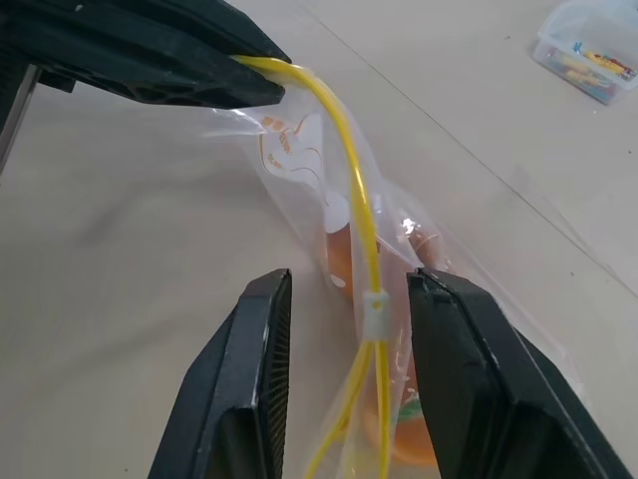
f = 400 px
camera to the yellow seal strip at (358,185) distance pls
[1] 9.8 centimetres
[2] 19.8 centimetres
1

Which is nearer to the camera, would you say: pixel (466,228) or pixel (433,271)?
[1] pixel (433,271)
[2] pixel (466,228)
1

What's the z-distance of pixel (488,299) from the camera?
[1] 3.4 centimetres
[2] 7.2 centimetres
2

What's the depth to pixel (283,57)?
[1] 1.3 centimetres
[2] 11.9 centimetres
[3] 2.8 centimetres
[4] 5.8 centimetres
2

Can you measure pixel (433,271) to the yellow seal strip at (358,185)?
[1] 1.4 centimetres
[2] 2.8 centimetres
[3] 5.8 centimetres
[4] 0.7 centimetres
2

